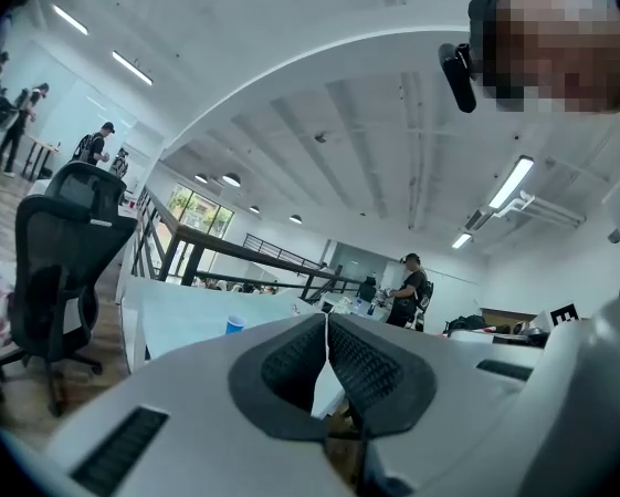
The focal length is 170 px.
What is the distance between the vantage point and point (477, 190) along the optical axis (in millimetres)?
2570

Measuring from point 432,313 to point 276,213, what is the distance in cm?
739.5

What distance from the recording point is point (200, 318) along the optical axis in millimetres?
623

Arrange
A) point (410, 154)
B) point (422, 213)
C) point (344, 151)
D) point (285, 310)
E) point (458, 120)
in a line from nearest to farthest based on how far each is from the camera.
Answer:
1. point (285, 310)
2. point (458, 120)
3. point (410, 154)
4. point (344, 151)
5. point (422, 213)

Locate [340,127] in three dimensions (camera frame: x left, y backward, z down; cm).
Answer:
(-62.2, -300.4, -258.0)

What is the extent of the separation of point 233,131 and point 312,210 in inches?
167.46

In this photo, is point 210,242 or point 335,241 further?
point 335,241

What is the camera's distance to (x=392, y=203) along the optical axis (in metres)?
4.954

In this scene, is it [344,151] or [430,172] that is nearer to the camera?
[430,172]

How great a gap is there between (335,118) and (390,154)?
1.441 meters

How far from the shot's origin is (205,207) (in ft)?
21.118

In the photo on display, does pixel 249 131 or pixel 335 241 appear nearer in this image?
pixel 249 131

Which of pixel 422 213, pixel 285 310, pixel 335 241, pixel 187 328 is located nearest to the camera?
pixel 187 328

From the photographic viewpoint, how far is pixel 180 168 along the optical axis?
5.346 meters

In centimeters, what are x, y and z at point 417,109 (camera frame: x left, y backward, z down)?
(-153.6, -165.8, -203.1)

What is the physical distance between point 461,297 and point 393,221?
376.7cm

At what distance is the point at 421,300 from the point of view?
7.513 ft

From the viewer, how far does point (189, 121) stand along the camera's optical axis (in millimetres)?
2928

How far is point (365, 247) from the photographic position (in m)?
6.057

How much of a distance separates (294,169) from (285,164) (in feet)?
1.206

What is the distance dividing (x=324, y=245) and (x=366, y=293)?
124.02 inches

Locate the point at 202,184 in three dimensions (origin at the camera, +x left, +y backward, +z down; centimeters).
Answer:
(464.2, -627.5, -263.7)

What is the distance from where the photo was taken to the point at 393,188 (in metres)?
4.217
